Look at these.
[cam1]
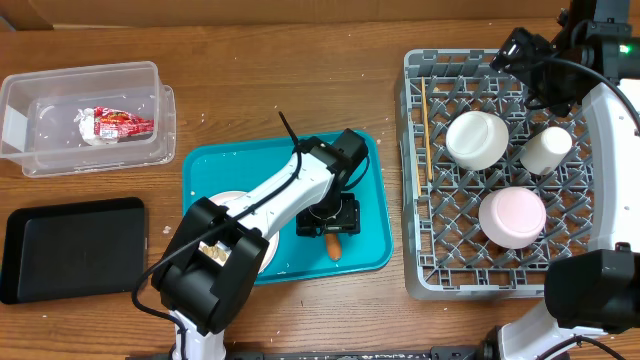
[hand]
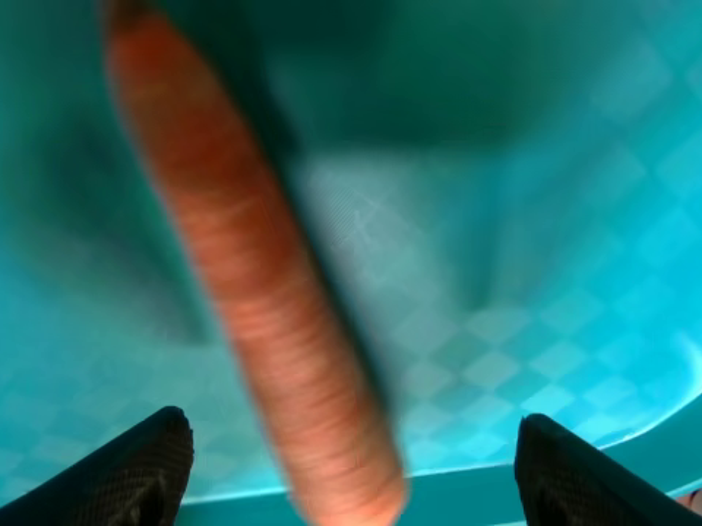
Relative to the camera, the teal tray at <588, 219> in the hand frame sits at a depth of 0.10 m.
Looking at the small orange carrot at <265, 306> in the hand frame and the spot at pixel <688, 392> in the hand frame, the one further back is the spot at pixel <688, 392> in the hand frame.
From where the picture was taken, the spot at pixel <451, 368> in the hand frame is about 0.12 m away.
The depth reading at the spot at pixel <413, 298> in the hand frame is 0.11 m.
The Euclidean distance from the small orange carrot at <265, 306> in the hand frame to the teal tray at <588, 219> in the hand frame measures 0.07 m.
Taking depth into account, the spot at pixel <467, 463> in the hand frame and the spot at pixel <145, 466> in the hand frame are 0.10 m apart.
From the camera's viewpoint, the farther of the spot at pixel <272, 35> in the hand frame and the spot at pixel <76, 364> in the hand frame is the spot at pixel <76, 364> in the hand frame.
